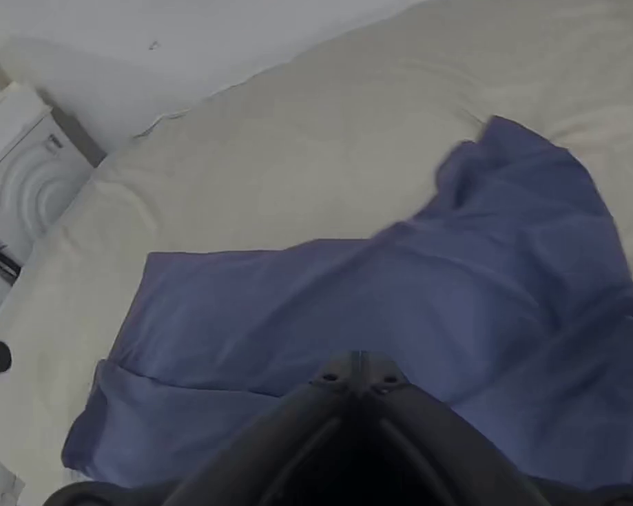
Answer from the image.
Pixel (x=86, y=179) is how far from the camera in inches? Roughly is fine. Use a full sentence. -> The camera sees pixel (x=86, y=179) at a depth of 59 inches.
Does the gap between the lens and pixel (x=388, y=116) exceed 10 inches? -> Yes.
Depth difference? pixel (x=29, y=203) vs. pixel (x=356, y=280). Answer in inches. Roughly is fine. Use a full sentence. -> Compared with pixel (x=356, y=280), pixel (x=29, y=203) is farther from the lens by 35 inches.
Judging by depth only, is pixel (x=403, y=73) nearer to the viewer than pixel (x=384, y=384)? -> No.
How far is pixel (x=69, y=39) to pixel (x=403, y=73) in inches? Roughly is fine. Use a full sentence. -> The estimated distance from pixel (x=403, y=73) to pixel (x=69, y=39) is 55 inches.
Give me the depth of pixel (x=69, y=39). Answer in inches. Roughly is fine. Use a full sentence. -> The distance from the camera to pixel (x=69, y=39) is 47 inches.
